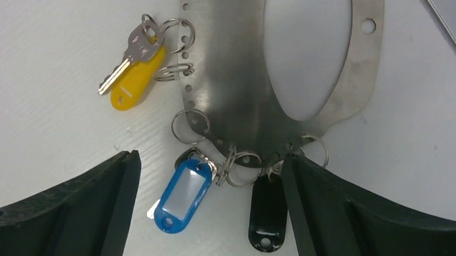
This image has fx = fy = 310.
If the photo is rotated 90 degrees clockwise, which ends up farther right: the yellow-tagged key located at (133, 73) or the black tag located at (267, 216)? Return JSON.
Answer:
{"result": "the yellow-tagged key"}
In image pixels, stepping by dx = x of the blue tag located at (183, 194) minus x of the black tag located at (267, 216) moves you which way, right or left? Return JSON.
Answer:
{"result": "left"}
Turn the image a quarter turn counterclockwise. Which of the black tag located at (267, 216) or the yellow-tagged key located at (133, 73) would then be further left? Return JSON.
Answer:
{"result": "the yellow-tagged key"}
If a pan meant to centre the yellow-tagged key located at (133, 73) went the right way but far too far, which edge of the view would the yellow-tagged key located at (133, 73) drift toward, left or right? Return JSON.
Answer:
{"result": "right"}
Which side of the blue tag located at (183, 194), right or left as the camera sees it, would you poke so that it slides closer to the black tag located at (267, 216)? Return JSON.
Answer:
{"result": "left"}
